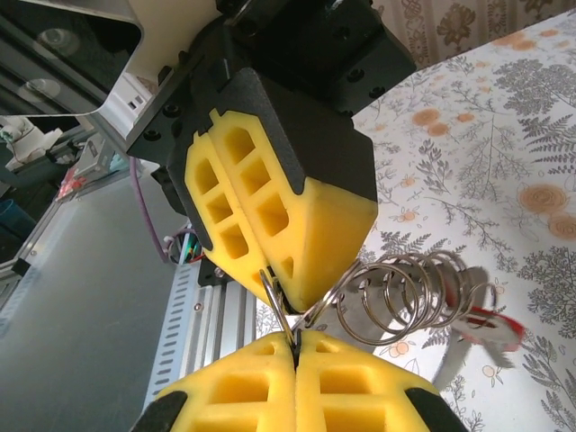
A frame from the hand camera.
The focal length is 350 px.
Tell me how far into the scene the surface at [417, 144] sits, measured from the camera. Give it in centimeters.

About 48.3cm.

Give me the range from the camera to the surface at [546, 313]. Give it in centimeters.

It's roughly 28.0cm from the lens.

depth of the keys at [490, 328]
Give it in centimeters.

It's 28.3cm away.

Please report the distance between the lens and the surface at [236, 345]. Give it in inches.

14.9in, roughly.

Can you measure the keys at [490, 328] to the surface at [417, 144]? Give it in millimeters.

That's roughly 277mm.

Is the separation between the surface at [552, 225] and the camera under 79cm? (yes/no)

yes

